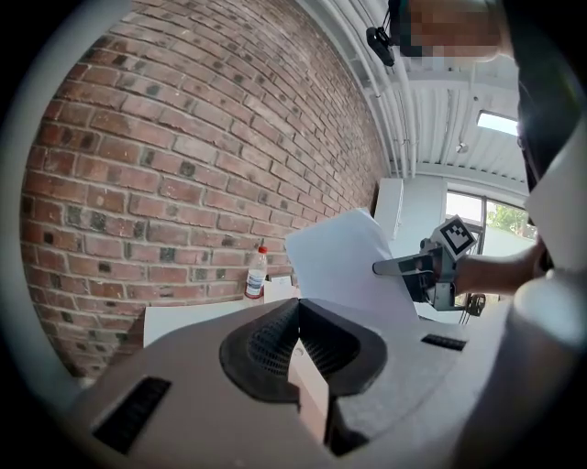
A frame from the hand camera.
Of the spot at (x=276, y=231) and the spot at (x=216, y=215), the one nearer the lens is the spot at (x=216, y=215).
The camera sees the spot at (x=361, y=249) at a depth of 26 centimetres.
The Euclidean distance from the spot at (x=216, y=215) to the spot at (x=371, y=256) measures 42 centimetres.
